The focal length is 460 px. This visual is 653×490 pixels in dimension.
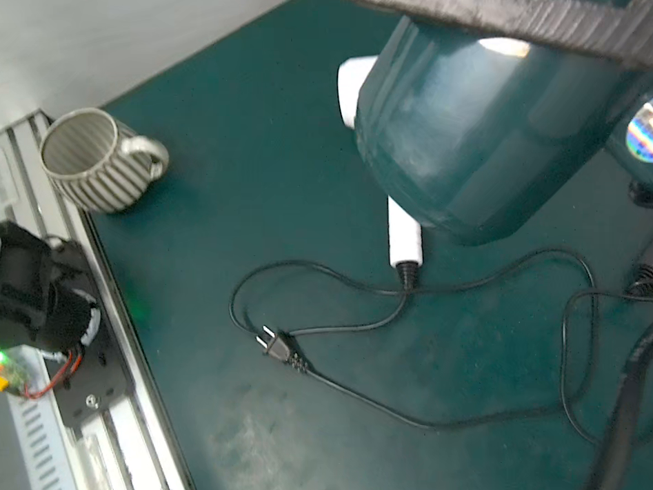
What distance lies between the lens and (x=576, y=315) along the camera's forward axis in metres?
0.44

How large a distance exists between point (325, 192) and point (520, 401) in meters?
0.31

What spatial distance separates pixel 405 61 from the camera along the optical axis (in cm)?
13.3

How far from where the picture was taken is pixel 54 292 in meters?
0.50

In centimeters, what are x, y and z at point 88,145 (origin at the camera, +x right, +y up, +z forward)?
(-26.9, 10.5, 59.0)

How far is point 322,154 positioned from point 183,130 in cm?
19.6

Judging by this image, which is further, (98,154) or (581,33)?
(98,154)

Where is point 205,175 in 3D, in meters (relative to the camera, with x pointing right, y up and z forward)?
(-0.146, 0.080, 0.616)

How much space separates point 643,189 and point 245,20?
695mm

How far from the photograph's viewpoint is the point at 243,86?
0.67 metres

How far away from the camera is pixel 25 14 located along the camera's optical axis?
60.7 cm

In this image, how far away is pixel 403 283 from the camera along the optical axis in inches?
18.74

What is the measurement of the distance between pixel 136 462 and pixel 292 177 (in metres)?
0.33

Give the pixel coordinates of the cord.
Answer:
(636, 375)

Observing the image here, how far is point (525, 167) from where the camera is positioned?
0.420 feet

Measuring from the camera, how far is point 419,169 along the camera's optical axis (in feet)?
0.45

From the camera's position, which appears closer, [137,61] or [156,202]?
[156,202]

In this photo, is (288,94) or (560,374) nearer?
(560,374)
